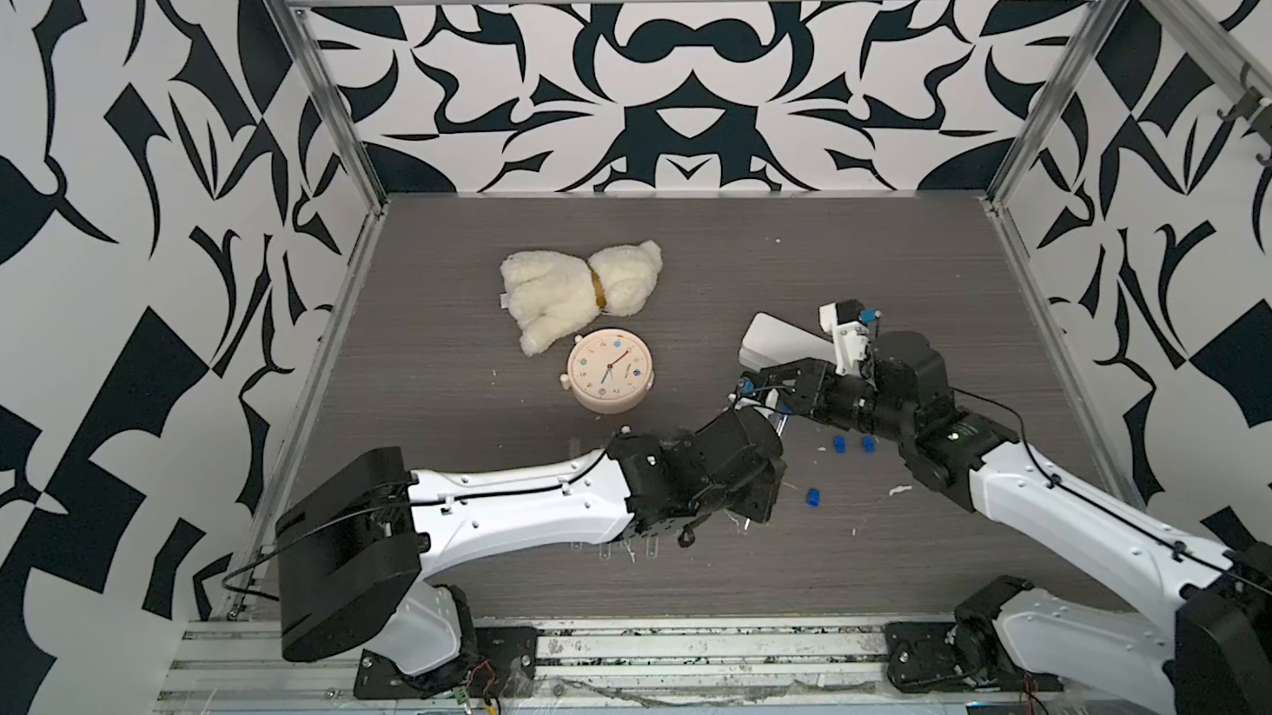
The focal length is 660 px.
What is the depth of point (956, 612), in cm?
70.3
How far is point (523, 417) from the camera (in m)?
0.962
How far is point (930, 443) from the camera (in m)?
0.627
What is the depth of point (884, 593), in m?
0.807
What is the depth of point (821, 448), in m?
0.928
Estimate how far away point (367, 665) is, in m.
0.748
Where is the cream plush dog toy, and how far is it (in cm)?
(548, 294), 96.4 cm
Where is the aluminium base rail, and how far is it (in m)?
(804, 668), 0.756 m
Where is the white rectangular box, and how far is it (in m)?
(767, 341), 0.988 m
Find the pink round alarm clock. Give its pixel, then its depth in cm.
(610, 369), 96.9 cm
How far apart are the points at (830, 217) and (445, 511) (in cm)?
93.3
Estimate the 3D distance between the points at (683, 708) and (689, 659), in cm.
5.1
